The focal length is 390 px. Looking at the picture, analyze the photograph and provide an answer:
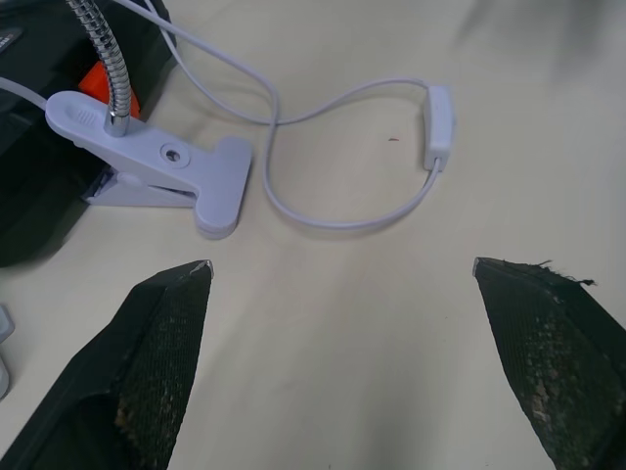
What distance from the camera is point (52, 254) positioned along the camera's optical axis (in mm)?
242

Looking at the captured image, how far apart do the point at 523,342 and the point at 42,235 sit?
10.13 inches

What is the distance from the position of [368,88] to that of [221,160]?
0.14 m

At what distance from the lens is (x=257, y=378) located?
0.627ft

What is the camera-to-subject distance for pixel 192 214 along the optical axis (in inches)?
9.80

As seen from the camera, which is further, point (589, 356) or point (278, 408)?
point (278, 408)

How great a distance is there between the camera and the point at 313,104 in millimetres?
298

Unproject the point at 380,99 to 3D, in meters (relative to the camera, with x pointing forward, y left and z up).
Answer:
(0.296, -0.052, 0.106)

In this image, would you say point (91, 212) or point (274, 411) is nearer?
point (274, 411)

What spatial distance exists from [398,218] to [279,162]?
0.306 ft

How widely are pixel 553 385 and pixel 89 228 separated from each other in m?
0.26

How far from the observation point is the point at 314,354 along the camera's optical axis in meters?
0.20

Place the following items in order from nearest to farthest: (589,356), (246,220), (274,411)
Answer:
(589,356), (274,411), (246,220)

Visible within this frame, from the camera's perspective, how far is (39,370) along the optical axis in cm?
20.1

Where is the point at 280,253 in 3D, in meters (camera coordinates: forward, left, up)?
(0.230, 0.019, -0.010)

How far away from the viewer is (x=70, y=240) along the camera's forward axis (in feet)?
0.81

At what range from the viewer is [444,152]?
22.9cm

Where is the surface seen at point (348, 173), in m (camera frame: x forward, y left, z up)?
(0.261, -0.024, 0.042)

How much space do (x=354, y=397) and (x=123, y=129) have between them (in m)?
0.18

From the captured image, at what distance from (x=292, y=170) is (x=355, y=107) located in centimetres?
7.6

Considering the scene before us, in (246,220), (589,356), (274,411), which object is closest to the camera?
(589,356)

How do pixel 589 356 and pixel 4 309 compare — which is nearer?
pixel 589 356

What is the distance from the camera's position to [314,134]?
0.28 metres
